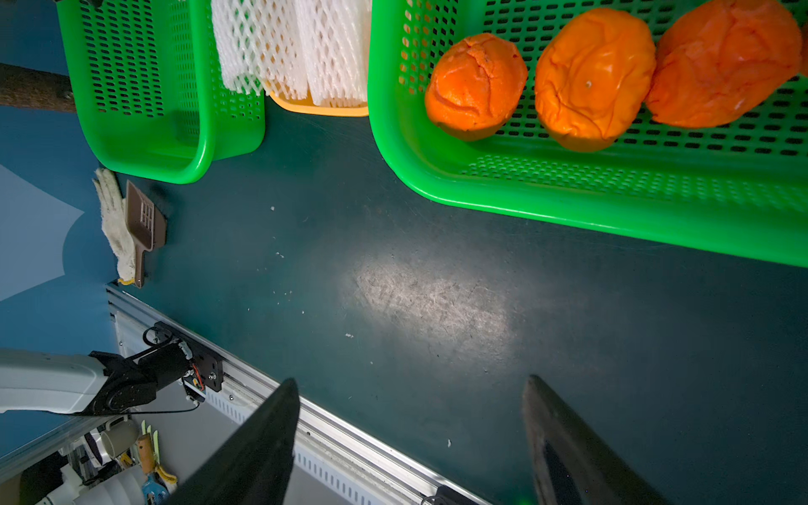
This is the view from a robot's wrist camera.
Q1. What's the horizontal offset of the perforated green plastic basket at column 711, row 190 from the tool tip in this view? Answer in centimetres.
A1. right by 17.5 cm

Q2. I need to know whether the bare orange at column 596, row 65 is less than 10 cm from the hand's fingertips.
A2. no

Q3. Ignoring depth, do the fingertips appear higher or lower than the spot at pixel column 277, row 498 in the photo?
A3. higher

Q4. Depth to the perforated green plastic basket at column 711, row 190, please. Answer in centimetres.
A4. 16.2 cm

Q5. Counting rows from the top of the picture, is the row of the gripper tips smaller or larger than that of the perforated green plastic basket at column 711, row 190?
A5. larger

